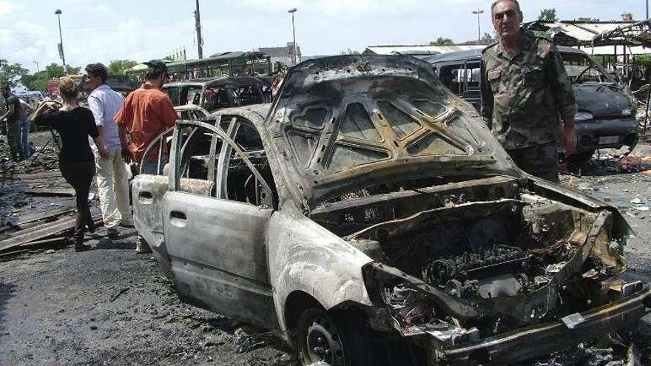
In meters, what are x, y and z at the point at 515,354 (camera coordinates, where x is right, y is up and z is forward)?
(0.84, -0.75, 2.70)

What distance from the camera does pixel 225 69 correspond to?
22.1m

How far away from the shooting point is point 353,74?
4.27 meters

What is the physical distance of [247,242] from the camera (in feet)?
12.0

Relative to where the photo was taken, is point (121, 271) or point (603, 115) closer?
point (121, 271)

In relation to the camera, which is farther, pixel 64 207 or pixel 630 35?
pixel 630 35

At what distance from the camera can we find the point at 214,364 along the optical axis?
3889 mm

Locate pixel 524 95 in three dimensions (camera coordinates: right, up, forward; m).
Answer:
(1.56, 0.68, 4.82)

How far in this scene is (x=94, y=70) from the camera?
730 cm

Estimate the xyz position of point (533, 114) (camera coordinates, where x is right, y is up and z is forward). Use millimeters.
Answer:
(1624, 539, 4824)

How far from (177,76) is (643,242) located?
65.5ft

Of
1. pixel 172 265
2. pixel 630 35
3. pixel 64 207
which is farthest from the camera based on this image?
pixel 630 35

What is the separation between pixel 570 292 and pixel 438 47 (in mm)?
24079

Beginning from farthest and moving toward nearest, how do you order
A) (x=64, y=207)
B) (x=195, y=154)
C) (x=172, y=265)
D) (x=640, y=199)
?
(x=64, y=207) → (x=640, y=199) → (x=195, y=154) → (x=172, y=265)

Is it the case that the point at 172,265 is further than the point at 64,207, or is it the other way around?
the point at 64,207

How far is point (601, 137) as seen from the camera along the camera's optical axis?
373 inches

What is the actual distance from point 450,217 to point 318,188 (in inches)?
31.4

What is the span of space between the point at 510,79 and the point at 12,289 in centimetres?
482

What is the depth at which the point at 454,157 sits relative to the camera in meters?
4.06

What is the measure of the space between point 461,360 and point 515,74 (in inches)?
114

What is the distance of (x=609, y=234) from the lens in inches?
137

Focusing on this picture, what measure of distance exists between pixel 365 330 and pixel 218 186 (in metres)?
1.59

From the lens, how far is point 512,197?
4043 mm
